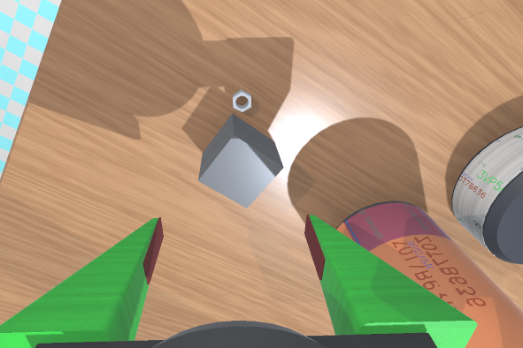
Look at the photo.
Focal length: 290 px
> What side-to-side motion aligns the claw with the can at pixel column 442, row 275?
9.7 cm to the right to line up with the can at pixel column 442, row 275.
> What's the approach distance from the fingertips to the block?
2.0 cm in the pointing direction.
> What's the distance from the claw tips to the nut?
That's about 6.2 cm.
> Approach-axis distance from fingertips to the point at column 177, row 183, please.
Around 5.0 cm to go.
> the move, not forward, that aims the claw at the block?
You'd go 0.3 cm to the right and 2.2 cm up.
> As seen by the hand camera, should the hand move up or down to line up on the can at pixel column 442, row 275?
Direction: down.
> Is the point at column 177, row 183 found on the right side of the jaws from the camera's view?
no
